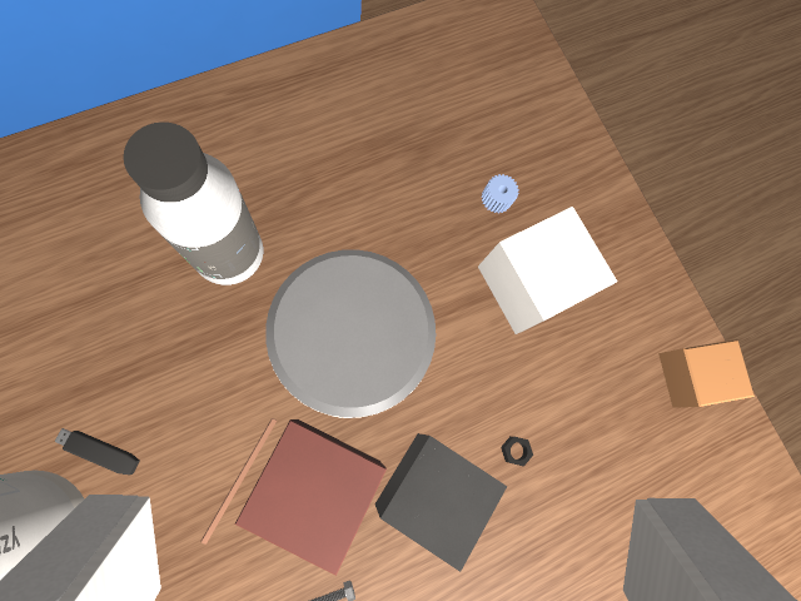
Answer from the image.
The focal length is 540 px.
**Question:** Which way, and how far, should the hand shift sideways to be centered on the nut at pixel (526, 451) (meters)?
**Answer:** Right by 0.080 m.

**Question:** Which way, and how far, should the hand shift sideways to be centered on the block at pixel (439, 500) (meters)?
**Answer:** Right by 0.023 m.

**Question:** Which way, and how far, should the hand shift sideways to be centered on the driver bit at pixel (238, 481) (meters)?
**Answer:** Left by 0.091 m.

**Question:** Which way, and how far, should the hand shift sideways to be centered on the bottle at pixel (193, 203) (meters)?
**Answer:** Left by 0.088 m.

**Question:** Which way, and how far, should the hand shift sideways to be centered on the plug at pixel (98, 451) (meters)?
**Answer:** Left by 0.168 m.

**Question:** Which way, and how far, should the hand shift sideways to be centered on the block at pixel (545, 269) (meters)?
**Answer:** Right by 0.086 m.

